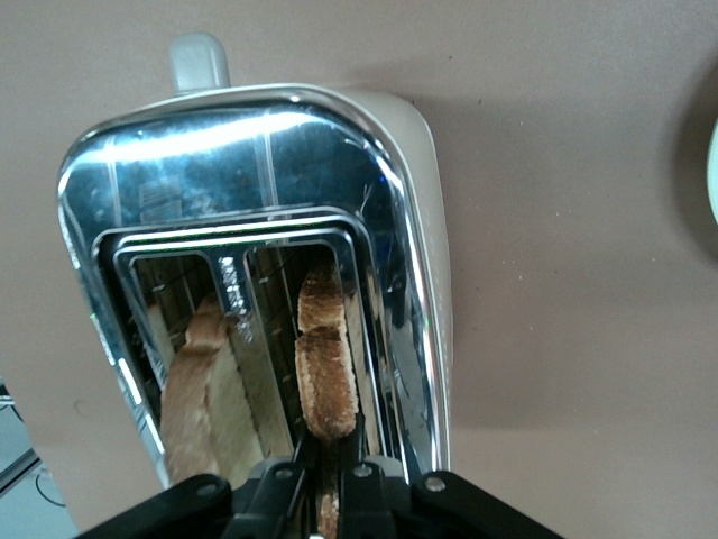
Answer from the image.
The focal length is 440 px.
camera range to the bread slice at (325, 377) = 14.0 centimetres
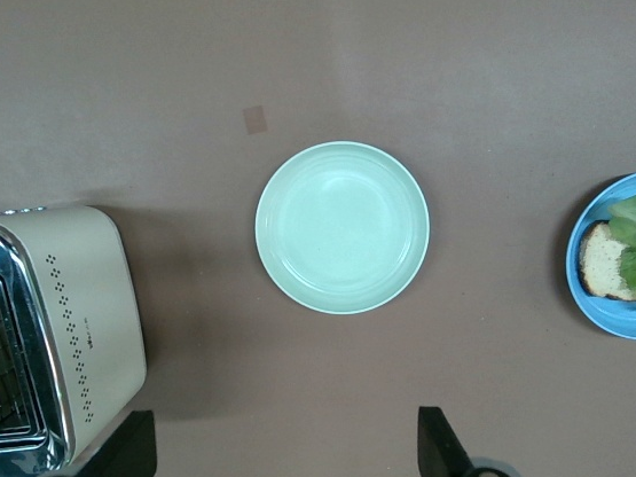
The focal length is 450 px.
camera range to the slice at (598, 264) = 51.0 centimetres
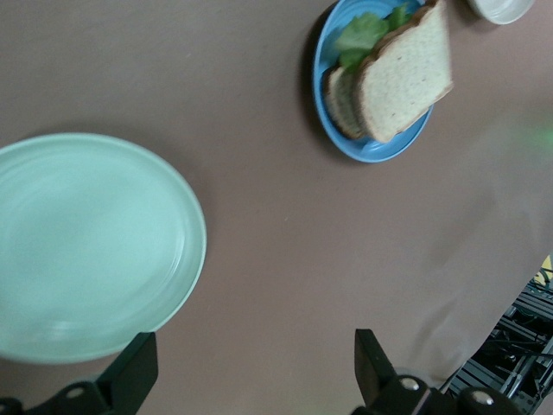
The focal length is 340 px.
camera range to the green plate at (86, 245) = 29.3 centimetres
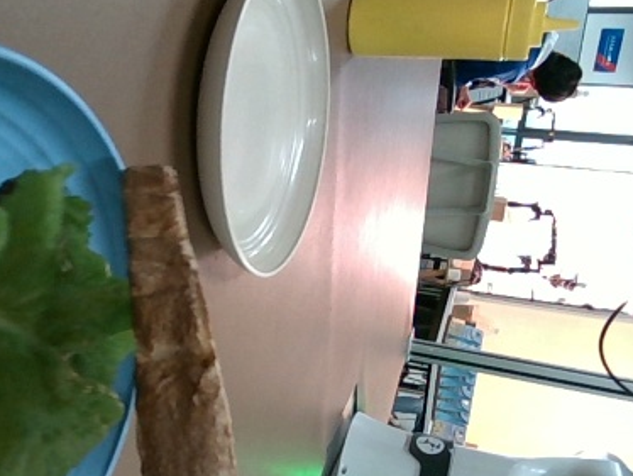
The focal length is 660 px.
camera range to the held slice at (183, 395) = 12.8 centimetres
